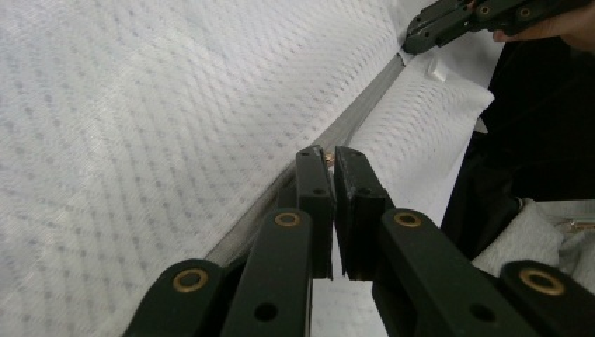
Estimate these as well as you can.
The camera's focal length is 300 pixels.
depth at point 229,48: 0.137 m.
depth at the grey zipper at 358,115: 0.173 m.
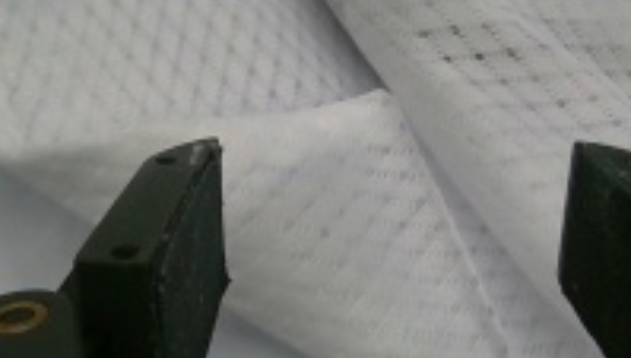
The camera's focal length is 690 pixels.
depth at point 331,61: 0.174 m.
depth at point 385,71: 0.174 m.
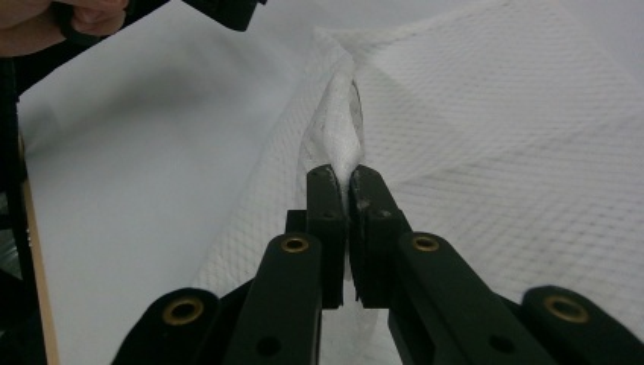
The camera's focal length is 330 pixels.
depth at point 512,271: 0.165 m.
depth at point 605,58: 0.210 m.
